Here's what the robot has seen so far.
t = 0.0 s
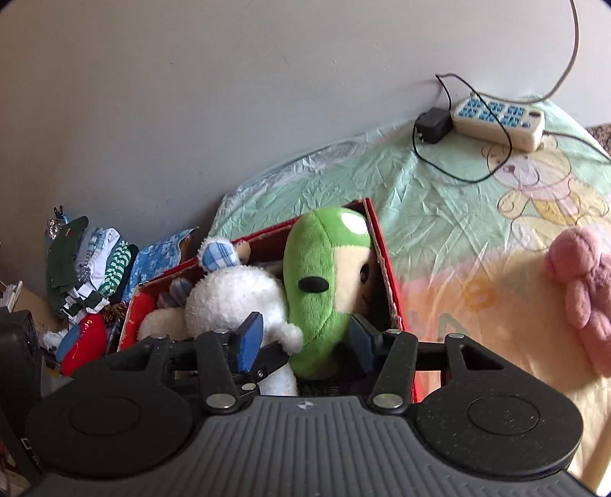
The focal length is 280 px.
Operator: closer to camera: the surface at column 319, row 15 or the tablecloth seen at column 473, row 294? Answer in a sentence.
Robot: That's the tablecloth seen at column 473, row 294.
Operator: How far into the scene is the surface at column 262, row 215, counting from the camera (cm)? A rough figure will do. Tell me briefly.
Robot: Looks like 51 cm.
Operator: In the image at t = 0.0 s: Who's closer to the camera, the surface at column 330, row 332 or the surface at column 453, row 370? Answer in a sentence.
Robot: It looks like the surface at column 453, row 370 is nearer.
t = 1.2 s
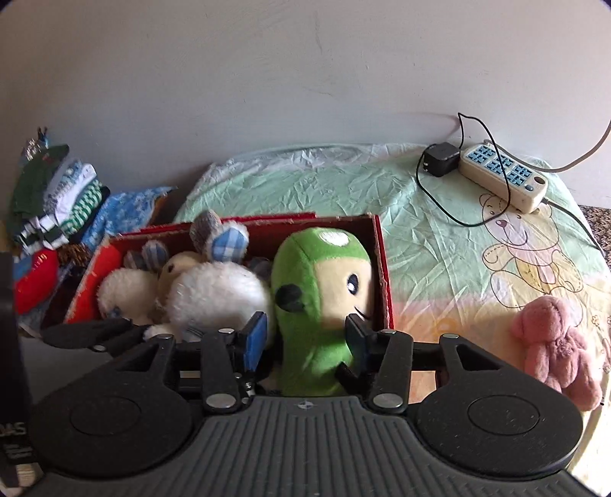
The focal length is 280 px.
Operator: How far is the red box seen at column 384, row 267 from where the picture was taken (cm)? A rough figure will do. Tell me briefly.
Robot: 19 cm.
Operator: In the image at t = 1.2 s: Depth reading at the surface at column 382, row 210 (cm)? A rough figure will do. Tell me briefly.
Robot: 41 cm, roughly.
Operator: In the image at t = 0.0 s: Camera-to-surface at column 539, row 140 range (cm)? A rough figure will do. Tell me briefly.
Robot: 30 cm from the camera.
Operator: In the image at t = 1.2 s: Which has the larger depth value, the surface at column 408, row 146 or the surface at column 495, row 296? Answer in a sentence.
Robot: It's the surface at column 408, row 146.
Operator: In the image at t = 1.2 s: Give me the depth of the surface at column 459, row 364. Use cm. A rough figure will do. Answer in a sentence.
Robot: The camera is 7 cm from the surface at column 459, row 364.
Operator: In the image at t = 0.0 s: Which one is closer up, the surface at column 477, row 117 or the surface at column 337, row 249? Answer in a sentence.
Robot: The surface at column 337, row 249 is closer to the camera.
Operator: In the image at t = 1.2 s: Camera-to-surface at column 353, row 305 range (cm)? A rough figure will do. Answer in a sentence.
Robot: I'd say 15 cm.
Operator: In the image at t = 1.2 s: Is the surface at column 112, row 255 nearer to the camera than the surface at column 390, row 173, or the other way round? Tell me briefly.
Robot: the surface at column 112, row 255
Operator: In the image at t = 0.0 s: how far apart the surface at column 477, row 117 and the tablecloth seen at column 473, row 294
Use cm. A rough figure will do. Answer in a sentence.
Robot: The distance is about 31 cm.
